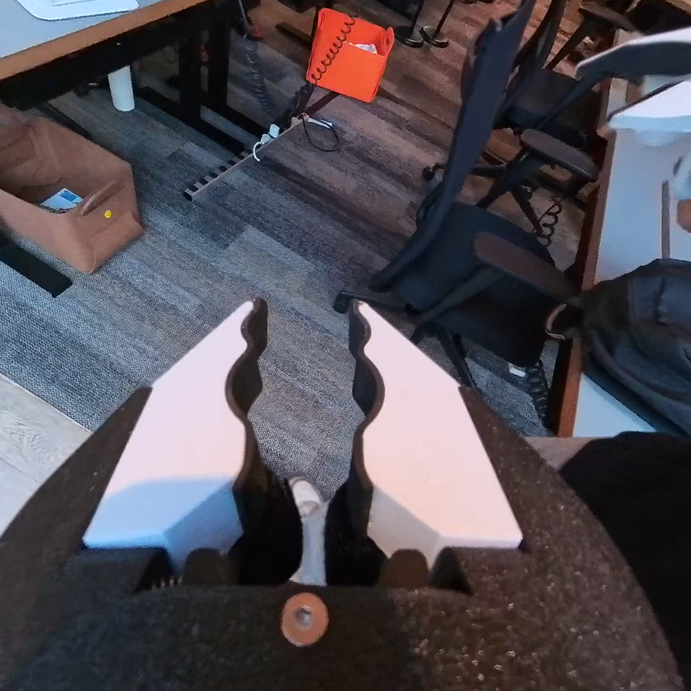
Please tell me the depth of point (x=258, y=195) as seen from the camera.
1716 millimeters
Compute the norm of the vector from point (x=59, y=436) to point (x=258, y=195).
1230 millimeters
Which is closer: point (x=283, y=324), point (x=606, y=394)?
point (x=606, y=394)
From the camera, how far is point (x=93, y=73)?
856 millimeters
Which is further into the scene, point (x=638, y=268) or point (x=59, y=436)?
point (x=59, y=436)
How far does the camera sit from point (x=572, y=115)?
1661 millimeters
